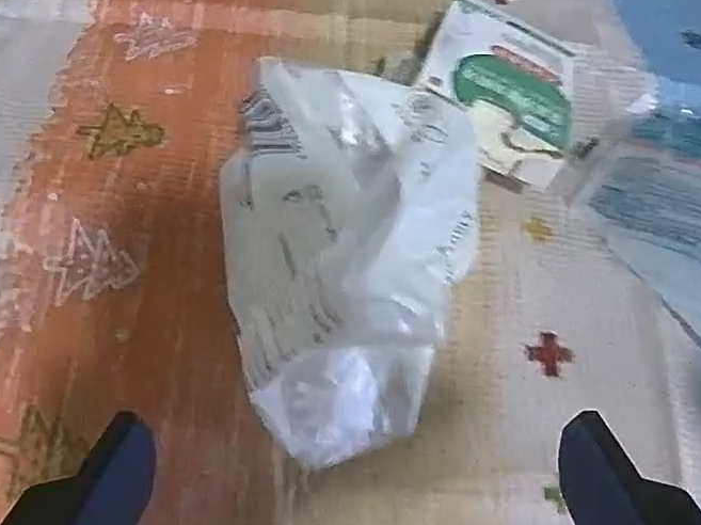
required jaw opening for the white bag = 0.076m.
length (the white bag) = 0.124m.
